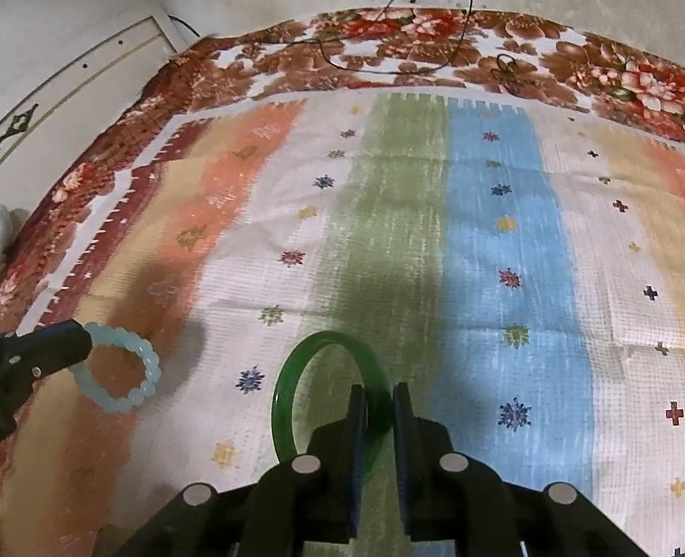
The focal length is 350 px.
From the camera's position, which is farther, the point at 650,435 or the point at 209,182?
the point at 209,182

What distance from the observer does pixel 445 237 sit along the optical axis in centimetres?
30.3

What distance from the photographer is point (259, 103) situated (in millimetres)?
567

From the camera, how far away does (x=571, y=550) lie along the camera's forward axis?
3.9 cm

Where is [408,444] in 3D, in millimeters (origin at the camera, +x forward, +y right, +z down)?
(82, 16, 42)

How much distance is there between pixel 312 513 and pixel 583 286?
0.282 meters

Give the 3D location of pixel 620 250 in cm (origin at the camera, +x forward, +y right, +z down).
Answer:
(26.0, 26.4, -3.4)

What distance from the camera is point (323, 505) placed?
0.066 meters

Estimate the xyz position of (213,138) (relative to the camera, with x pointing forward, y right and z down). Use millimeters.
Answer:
(515, -213, -229)

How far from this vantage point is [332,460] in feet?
0.264

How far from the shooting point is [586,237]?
0.905 feet

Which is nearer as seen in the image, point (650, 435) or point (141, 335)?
point (650, 435)

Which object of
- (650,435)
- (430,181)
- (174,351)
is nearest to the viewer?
(650,435)

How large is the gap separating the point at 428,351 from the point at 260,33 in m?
0.974

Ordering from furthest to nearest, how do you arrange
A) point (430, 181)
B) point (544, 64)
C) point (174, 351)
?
point (544, 64), point (430, 181), point (174, 351)

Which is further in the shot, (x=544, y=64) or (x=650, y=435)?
(x=544, y=64)

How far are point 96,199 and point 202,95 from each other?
32.5 centimetres

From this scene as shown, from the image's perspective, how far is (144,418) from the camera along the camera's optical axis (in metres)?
0.239

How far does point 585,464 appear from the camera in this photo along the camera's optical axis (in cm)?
16.4

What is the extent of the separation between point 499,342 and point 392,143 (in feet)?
0.935

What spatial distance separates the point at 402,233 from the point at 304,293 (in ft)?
0.338

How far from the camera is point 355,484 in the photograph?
7.3cm

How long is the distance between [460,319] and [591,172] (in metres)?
0.283
